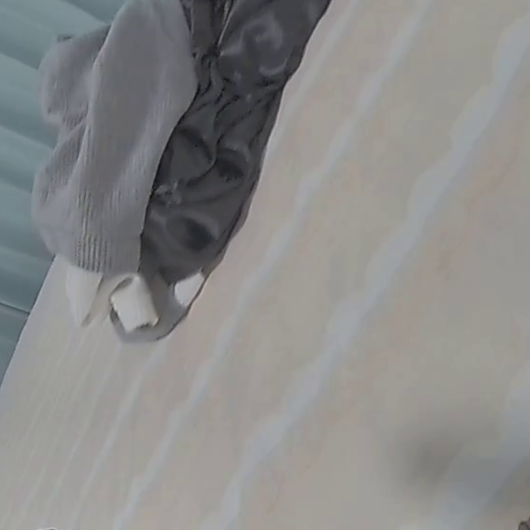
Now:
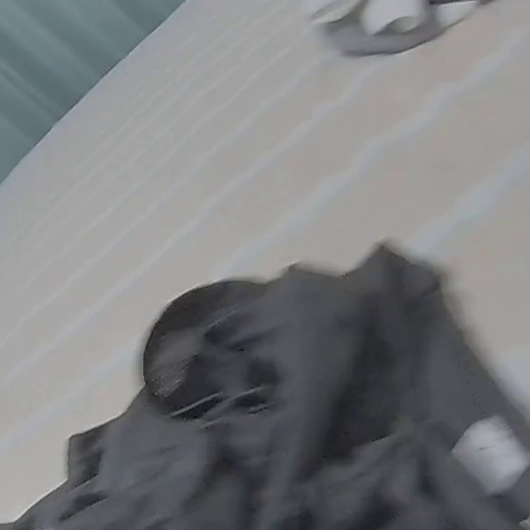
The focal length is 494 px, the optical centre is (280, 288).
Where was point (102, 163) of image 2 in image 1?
[35, 409]
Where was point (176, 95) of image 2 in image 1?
[68, 337]
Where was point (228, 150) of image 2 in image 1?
[83, 438]
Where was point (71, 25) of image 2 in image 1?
[5, 227]
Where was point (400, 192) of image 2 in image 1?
out of view
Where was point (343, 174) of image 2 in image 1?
[128, 508]
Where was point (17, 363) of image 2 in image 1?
out of view
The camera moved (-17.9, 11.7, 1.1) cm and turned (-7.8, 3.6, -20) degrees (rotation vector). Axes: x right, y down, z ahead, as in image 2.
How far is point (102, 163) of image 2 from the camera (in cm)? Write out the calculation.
Match in image 1: (35, 409)
Lens distortion: too large to triangulate
Depth by eye ≈ 63.8 cm
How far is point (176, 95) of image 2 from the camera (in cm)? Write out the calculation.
Match in image 1: (68, 337)
Lens distortion: too large to triangulate
Depth by eye ≈ 58.5 cm
